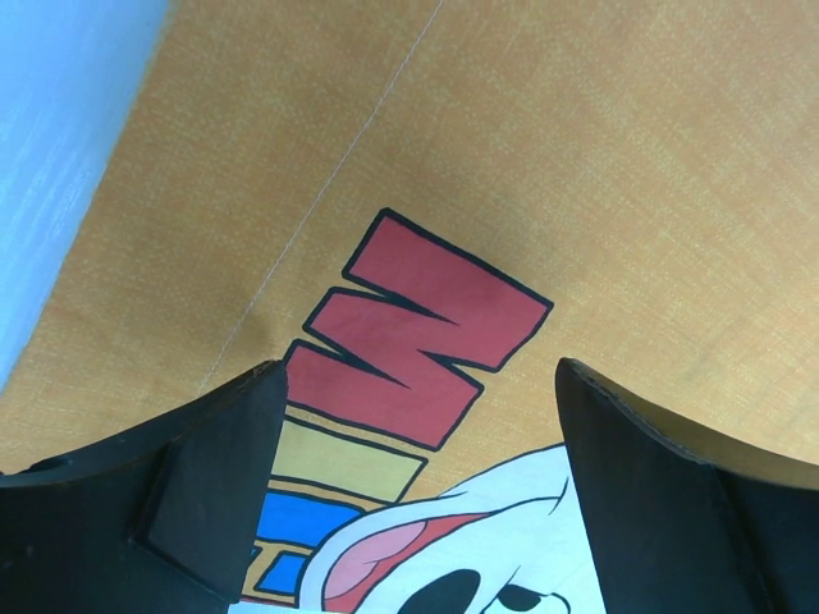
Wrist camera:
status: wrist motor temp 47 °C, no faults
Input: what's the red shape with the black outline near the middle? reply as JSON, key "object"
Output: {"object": "printed letter"}
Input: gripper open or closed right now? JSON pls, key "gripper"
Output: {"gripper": "open"}
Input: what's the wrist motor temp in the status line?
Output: The wrist motor is at 47 °C.
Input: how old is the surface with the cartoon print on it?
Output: can't tell from a photo
